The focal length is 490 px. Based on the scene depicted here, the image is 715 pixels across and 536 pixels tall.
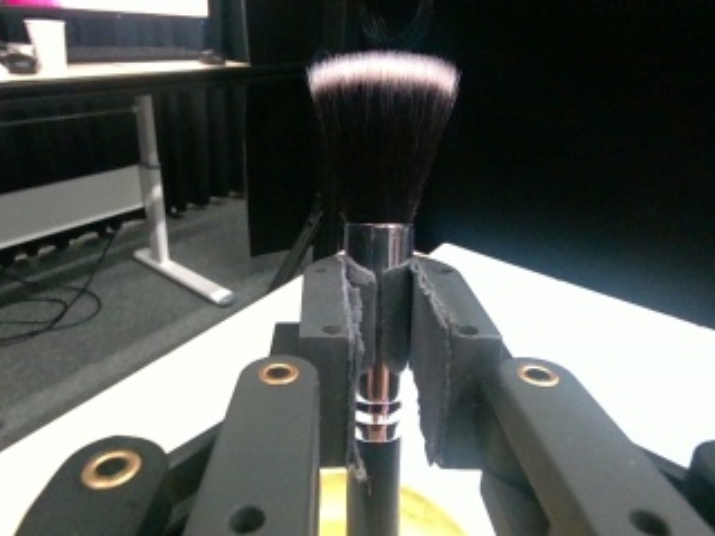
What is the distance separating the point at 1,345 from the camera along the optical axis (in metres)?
1.341

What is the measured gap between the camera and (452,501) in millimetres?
268

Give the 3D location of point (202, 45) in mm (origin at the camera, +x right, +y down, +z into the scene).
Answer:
(-558, -798, 1700)

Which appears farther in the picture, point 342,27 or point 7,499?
point 342,27

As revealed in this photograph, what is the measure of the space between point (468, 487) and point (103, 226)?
2.023m

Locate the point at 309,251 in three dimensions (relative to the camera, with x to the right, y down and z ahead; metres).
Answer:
(-0.168, -0.058, 1.669)

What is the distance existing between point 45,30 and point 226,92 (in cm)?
125.7

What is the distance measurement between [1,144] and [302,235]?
951mm

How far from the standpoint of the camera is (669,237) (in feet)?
2.284

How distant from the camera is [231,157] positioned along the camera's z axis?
2.334m

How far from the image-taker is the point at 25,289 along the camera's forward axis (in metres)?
1.589

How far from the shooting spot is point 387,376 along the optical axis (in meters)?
0.106

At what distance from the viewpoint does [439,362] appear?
80 mm

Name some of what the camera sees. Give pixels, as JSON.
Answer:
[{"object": "brush", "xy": [380, 135]}]

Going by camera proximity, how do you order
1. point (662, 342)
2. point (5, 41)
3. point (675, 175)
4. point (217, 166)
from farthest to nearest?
point (217, 166), point (5, 41), point (675, 175), point (662, 342)

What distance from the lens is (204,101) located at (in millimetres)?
2091

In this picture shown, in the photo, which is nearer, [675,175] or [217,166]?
[675,175]

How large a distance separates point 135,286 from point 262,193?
0.593m
